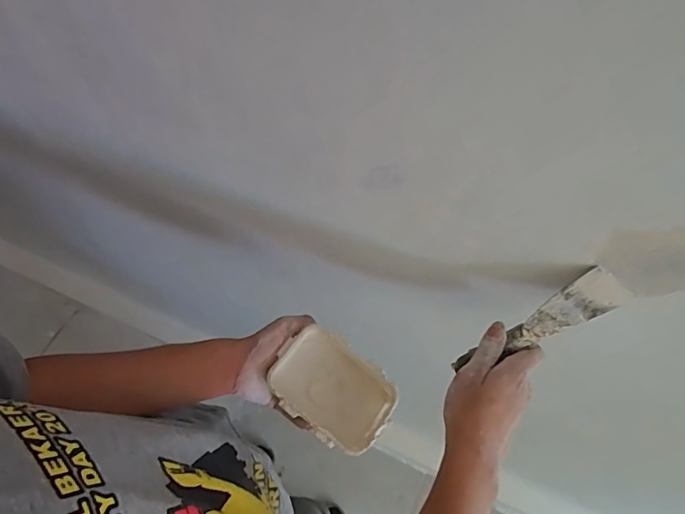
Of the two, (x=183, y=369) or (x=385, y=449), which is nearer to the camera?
(x=183, y=369)

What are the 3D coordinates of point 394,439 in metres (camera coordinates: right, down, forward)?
(0.156, 0.546, 1.430)

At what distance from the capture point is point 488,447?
43.0 cm

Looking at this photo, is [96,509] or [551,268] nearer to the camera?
[96,509]

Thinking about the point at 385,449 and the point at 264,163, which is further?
the point at 385,449

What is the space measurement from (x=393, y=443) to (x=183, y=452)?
1169 millimetres

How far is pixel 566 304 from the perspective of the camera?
44.0 centimetres

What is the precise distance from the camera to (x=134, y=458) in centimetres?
31.1

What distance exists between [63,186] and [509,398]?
31.20 inches

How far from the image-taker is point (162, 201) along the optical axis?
2.184 feet

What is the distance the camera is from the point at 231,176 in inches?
20.53

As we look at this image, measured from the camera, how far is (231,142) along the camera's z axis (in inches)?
18.66

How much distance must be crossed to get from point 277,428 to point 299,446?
87 millimetres

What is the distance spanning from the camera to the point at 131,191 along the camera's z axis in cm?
69.0

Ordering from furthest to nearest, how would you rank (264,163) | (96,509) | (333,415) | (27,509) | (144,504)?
(333,415), (264,163), (144,504), (96,509), (27,509)

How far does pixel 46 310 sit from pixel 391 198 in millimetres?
1508

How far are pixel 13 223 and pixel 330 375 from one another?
1.38m

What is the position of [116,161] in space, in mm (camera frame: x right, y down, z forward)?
(-291, -124, 607)

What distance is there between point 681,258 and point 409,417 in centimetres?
118.4

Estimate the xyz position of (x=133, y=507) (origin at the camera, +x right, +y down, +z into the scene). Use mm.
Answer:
(-120, 144, 271)

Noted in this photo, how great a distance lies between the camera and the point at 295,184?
0.48 metres

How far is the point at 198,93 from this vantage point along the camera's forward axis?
0.42 meters

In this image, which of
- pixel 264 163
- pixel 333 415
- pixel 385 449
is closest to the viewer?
pixel 264 163
